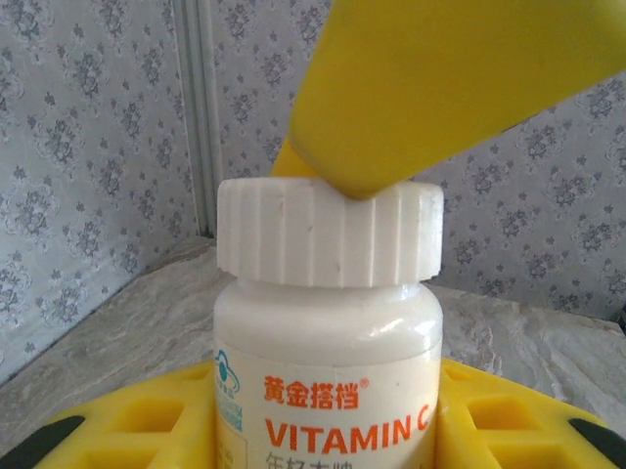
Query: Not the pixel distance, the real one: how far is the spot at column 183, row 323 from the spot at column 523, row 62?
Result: Approximately 0.531 m
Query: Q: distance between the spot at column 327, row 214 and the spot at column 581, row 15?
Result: Approximately 0.035 m
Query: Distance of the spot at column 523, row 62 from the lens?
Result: Approximately 0.039 m
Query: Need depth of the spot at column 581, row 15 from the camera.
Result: Approximately 0.036 m
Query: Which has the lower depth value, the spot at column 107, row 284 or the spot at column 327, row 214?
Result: The spot at column 327, row 214
